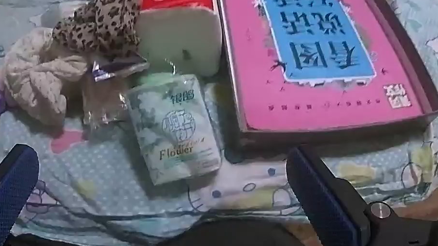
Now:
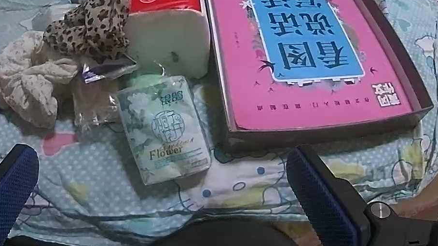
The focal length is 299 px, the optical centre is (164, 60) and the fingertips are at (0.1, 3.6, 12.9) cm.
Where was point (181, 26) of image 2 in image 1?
[193, 24]
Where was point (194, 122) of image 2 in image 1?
[205, 121]
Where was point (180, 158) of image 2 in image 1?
[190, 158]
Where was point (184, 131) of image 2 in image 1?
[195, 131]
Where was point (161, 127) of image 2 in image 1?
[171, 127]
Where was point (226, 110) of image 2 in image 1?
[238, 109]
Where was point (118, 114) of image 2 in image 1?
[128, 112]
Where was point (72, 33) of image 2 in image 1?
[82, 30]
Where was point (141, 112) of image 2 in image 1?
[151, 111]
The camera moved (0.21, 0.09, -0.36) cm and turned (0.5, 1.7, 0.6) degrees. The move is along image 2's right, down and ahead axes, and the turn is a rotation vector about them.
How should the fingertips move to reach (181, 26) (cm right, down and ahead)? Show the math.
In image 1: (193, 24)
Lens distortion: small
With the camera's turn undone = (193, 24) rotated by (-0.5, -1.7, -0.6) degrees = (184, 26)
Shift in x = 184 - 181 = 3 px, too small to triangulate
Depth by eye ≈ 25.5 cm
Right of the camera = (x - centre x) × depth / focal length = (181 - 164) × 25.5 / 299 = 1.4 cm
Down from the camera = (y - centre y) × depth / focal length = (26 - 60) × 25.5 / 299 = -2.9 cm
From the fingertips = (right, down, depth) - fingertips = (1.4, -2.9, 25.5) - (0.1, 3.6, 12.9) = (1.3, -6.5, 12.6) cm
Would the fingertips close on that exact spot? no
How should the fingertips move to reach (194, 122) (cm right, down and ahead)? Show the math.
In image 1: (205, 121)
Lens distortion: small
With the camera's turn undone = (205, 121) rotated by (-0.5, -1.7, -0.6) degrees = (197, 123)
Shift in x = 197 - 194 = 3 px, too small to triangulate
Depth by eye ≈ 22.6 cm
Right of the camera = (x - centre x) × depth / focal length = (194 - 164) × 22.6 / 299 = 2.3 cm
Down from the camera = (y - centre y) × depth / focal length = (122 - 60) × 22.6 / 299 = 4.7 cm
From the fingertips = (right, down, depth) - fingertips = (2.3, 4.7, 22.6) - (0.1, 3.6, 12.9) = (2.2, 1.1, 9.7) cm
Would the fingertips close on that exact spot? no
